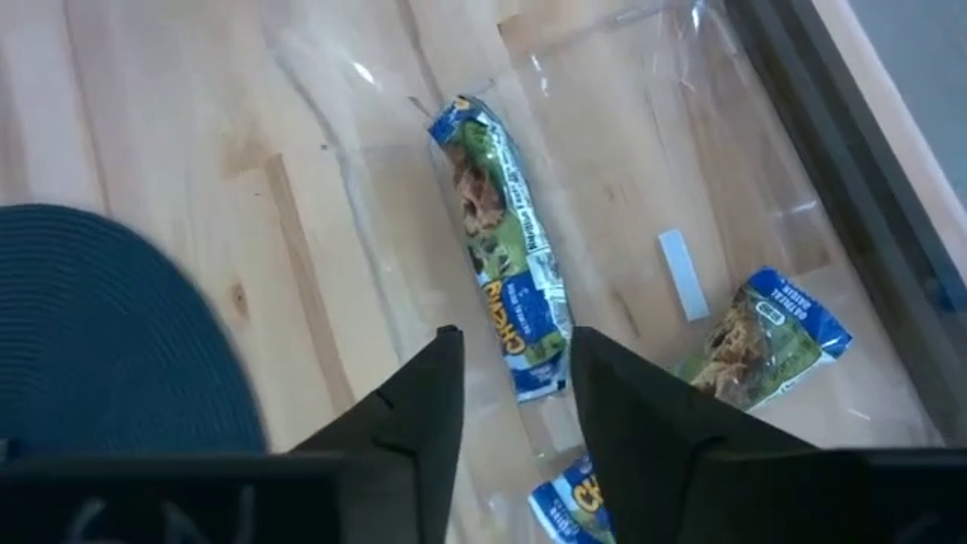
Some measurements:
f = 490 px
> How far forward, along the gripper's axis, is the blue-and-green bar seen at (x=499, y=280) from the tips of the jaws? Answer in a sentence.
The approach-axis offset between the TCP and the blue-and-green bar seen at (x=499, y=280) is 9.2 cm.
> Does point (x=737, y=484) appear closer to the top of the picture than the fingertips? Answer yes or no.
No.
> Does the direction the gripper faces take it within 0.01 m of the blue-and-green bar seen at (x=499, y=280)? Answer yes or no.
no
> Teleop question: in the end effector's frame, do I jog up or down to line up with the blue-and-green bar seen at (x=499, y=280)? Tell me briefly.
It's down in the gripper's frame.
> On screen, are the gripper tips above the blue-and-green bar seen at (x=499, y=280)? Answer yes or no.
No.
